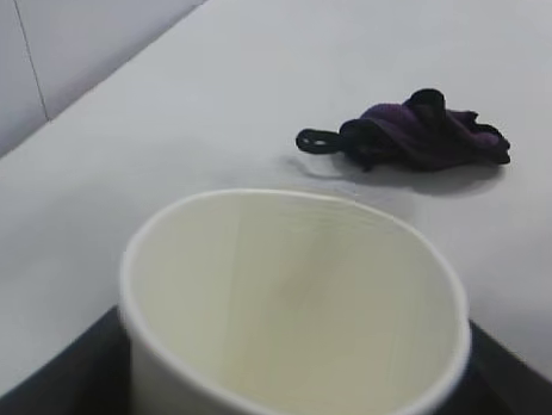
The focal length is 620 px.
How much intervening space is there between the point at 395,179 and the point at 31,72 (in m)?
0.261

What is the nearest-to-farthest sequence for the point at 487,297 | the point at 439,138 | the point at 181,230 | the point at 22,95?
the point at 181,230 → the point at 487,297 → the point at 439,138 → the point at 22,95

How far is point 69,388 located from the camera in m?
0.087

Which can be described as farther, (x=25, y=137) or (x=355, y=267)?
(x=25, y=137)

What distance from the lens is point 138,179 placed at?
1.298ft

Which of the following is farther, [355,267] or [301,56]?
[301,56]

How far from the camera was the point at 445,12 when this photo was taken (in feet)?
1.961

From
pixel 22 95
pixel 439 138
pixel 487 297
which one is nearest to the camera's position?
pixel 487 297

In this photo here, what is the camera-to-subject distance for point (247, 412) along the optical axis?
8.3cm

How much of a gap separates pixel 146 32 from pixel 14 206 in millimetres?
236

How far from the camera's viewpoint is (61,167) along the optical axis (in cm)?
41.0

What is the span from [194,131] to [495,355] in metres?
0.364

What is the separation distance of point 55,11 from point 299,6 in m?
0.263

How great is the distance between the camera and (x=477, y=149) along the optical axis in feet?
1.208

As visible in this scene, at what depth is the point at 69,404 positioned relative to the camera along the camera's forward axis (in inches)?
3.26

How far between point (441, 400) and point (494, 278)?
9.18 inches

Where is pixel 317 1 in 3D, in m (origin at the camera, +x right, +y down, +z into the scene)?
(0.043, -0.211, 0.630)

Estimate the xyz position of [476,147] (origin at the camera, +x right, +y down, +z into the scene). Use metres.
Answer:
(0.120, -0.036, 0.367)

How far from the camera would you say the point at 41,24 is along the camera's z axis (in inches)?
17.00

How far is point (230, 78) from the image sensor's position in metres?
0.503

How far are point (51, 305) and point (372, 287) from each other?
219mm

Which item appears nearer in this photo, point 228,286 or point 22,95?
point 228,286

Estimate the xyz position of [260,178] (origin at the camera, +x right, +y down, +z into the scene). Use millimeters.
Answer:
(-10, -19, 394)
